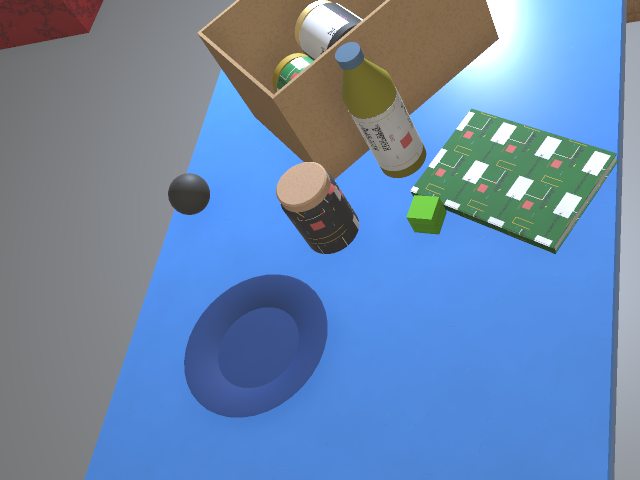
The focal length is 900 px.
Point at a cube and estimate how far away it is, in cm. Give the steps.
Position in the image: (426, 214)
Edge pixels: (420, 232), (432, 196)
Apparent size = √((432 − 420)² + (232 − 196)²) = 38 px
Physical size ≈ 4.6 cm
Distance from the camera = focal length × physical size ÷ apparent size = 900 × 4.6 ÷ 38 = 108.9 cm
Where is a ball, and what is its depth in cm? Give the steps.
Position in the image: (189, 194)
Edge pixels: (168, 194), (209, 194)
Apparent size = 209 − 168 = 41 px
Physical size ≈ 5.4 cm
Distance from the camera = focal length × physical size ÷ apparent size = 900 × 5.4 ÷ 41 = 118.5 cm
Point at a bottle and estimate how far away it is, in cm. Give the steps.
Position in the image: (379, 113)
Edge pixels: (354, 121), (400, 97)
Apparent size = √((400 − 354)² + (121 − 97)²) = 52 px
Physical size ≈ 6.0 cm
Distance from the camera = focal length × physical size ÷ apparent size = 900 × 6.0 ÷ 52 = 103.8 cm
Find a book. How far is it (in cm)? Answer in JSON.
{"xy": [516, 178], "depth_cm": 103.5}
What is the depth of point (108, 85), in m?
2.904
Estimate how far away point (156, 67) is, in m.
2.853
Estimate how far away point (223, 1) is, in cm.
290.9
